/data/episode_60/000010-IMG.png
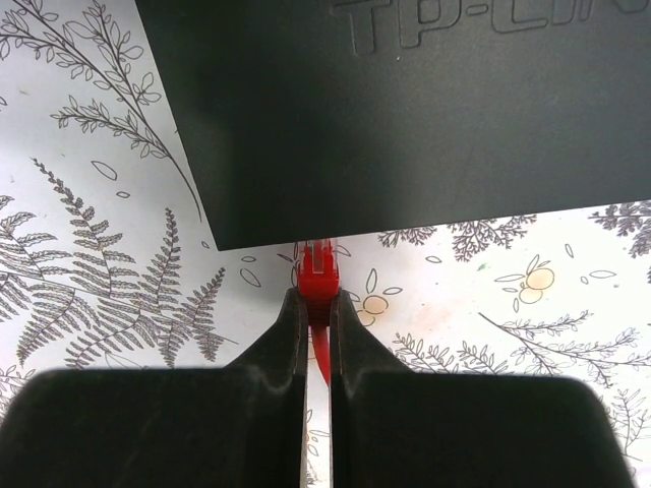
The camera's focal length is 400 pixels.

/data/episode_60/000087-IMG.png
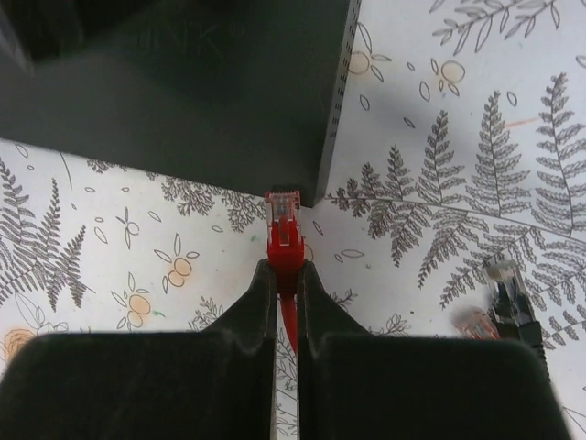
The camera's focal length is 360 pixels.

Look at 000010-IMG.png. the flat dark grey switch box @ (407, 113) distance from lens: 92 millimeters
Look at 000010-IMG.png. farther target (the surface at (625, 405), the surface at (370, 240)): the surface at (625, 405)
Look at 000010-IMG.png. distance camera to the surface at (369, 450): 32 millimeters
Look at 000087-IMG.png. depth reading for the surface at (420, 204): 140 millimeters
